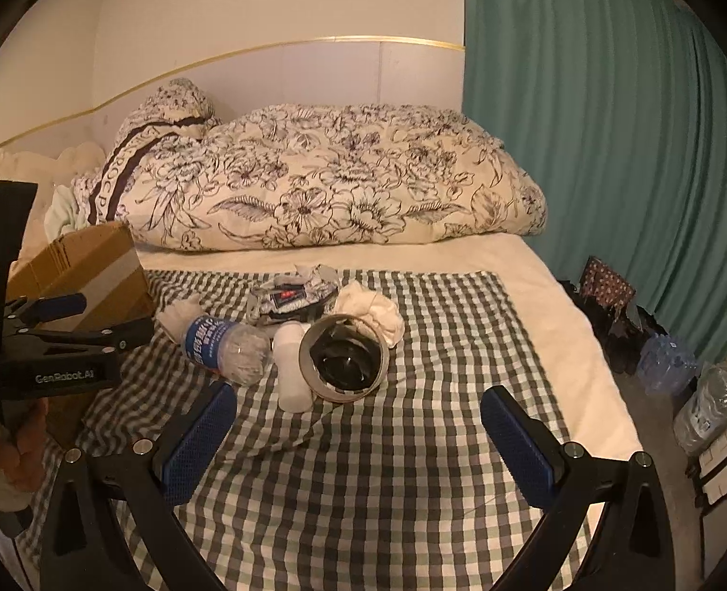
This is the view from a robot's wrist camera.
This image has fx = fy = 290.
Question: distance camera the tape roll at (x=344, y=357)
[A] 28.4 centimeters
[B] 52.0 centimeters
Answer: A

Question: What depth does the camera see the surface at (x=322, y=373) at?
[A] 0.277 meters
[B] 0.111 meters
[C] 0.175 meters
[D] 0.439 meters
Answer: A

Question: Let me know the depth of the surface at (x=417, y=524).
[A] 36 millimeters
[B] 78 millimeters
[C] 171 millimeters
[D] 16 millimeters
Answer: C

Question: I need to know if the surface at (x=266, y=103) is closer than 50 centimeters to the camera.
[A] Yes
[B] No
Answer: B

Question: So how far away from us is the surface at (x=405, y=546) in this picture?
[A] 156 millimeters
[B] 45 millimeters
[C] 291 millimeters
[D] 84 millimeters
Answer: A

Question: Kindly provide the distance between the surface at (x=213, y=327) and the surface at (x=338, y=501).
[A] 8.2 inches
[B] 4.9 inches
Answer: A

